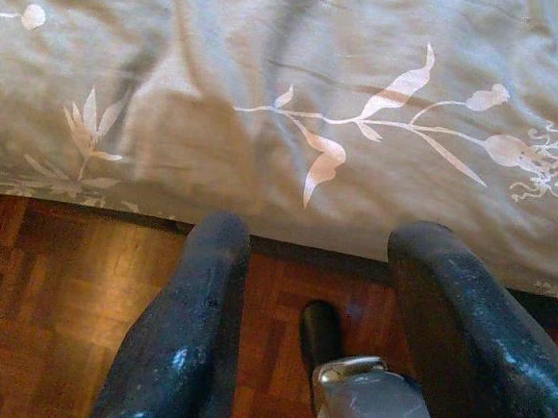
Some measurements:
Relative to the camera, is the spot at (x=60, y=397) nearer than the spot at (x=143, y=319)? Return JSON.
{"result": false}
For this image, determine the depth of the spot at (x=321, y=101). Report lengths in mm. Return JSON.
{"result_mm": 272}
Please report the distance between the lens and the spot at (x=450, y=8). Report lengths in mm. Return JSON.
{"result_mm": 267}
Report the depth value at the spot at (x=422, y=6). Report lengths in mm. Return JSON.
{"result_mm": 270}
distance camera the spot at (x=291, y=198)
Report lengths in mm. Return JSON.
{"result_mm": 287}
